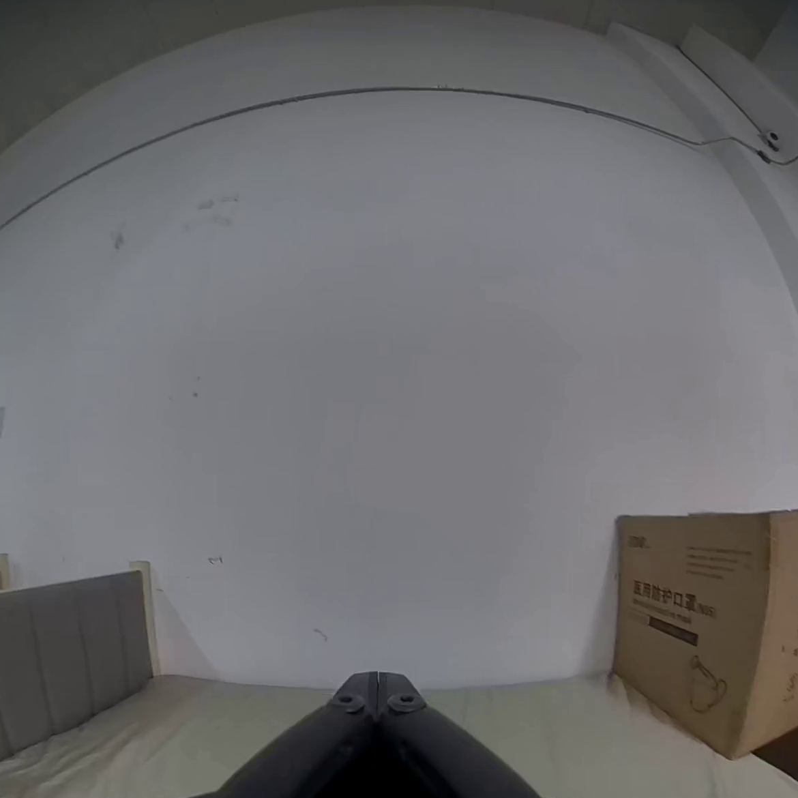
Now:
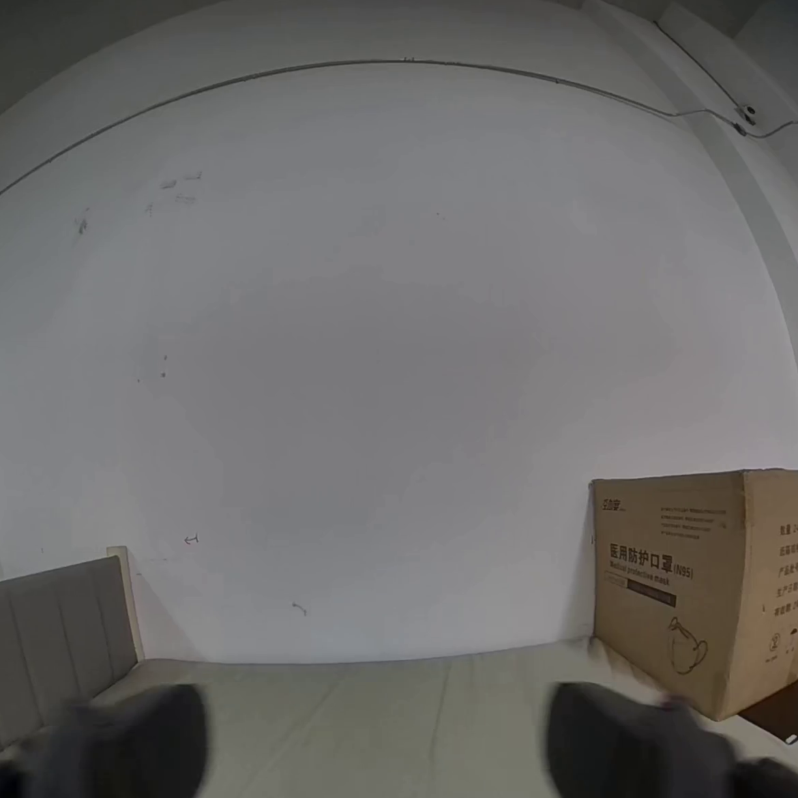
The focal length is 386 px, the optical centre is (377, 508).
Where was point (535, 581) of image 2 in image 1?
[557, 616]
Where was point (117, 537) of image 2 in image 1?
[140, 551]
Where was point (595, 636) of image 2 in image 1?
[615, 671]
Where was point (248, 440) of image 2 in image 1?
[277, 464]
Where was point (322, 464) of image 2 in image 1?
[351, 491]
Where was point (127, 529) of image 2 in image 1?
[150, 544]
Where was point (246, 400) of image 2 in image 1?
[277, 423]
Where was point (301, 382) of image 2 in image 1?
[332, 408]
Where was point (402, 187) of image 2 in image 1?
[436, 215]
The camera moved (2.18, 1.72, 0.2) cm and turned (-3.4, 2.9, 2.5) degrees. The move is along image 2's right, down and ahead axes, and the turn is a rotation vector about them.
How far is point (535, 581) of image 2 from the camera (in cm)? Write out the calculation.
Same point in image 1: (557, 616)
Lens distortion: too large to triangulate
Depth ≈ 110.2 cm
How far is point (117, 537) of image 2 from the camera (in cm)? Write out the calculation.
Same point in image 1: (140, 551)
Lens distortion: too large to triangulate
Depth ≈ 112.3 cm
